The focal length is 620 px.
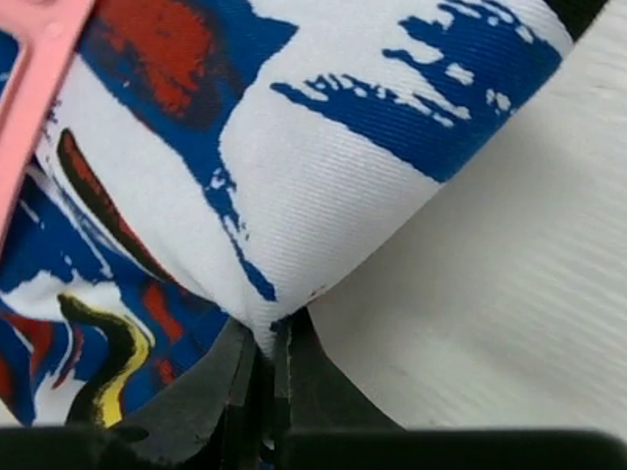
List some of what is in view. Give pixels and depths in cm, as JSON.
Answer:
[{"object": "trousers", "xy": [326, 91], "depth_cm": 12.5}]

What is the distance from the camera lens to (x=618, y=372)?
0.597 feet

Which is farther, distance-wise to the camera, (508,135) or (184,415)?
(508,135)

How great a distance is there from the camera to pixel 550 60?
118 mm

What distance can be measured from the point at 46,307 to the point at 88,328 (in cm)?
2.3

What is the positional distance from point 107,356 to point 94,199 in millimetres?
51

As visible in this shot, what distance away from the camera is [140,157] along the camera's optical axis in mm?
160

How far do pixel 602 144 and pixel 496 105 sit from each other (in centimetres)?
8.3

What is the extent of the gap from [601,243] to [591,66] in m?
0.052

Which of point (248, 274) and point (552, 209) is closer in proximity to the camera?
point (248, 274)

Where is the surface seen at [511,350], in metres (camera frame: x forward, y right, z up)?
(0.195, 0.062, -0.036)

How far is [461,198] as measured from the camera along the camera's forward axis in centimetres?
20.2

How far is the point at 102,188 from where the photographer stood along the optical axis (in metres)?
0.175

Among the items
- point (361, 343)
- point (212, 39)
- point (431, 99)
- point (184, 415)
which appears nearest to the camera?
point (184, 415)

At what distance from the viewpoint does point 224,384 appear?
9.3 cm

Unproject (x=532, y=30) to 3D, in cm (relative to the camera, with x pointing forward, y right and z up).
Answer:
(11.5, 4.0, 3.8)

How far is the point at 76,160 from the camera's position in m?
0.186

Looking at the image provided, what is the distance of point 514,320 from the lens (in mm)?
195
